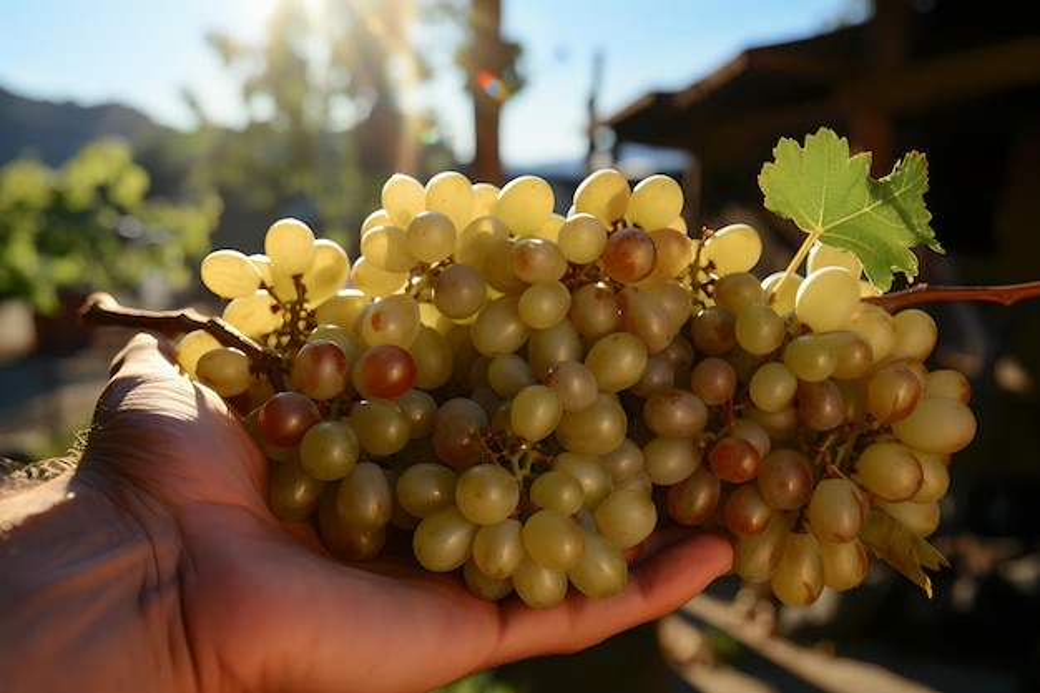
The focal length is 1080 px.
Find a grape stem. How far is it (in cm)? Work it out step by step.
Pixel: (180, 326)
Endpoints: (85, 301), (281, 359)
Apparent size = √((281 - 85)² + (359 - 301)²) = 204 px
Actual size ≈ 5.9 cm
Distance = focal length · actual size / apparent size = 1080 · 5.9 / 204 = 31.2 cm
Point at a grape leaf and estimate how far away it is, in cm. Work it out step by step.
Pixel: (853, 201)
Endpoints: (773, 155), (942, 251)
Apparent size = √((942 - 773)² + (251 - 155)²) = 194 px
Actual size ≈ 5.3 cm
Distance = focal length · actual size / apparent size = 1080 · 5.3 / 194 = 29.5 cm
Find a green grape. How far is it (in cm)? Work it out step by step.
Pixel: (937, 426)
Endpoints: (892, 429), (976, 422)
Apparent size = √((976 - 892)² + (429 - 422)²) = 84 px
Actual size ≈ 2.2 cm
Distance = focal length · actual size / apparent size = 1080 · 2.2 / 84 = 28.3 cm
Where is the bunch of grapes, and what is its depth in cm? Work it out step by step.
Pixel: (577, 389)
Endpoints: (178, 343), (969, 436)
Apparent size = √((969 - 178)² + (436 - 343)²) = 796 px
Actual size ≈ 21.0 cm
Distance = focal length · actual size / apparent size = 1080 · 21.0 / 796 = 28.5 cm
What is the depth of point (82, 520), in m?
0.25
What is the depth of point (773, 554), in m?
0.29
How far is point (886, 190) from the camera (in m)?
0.29
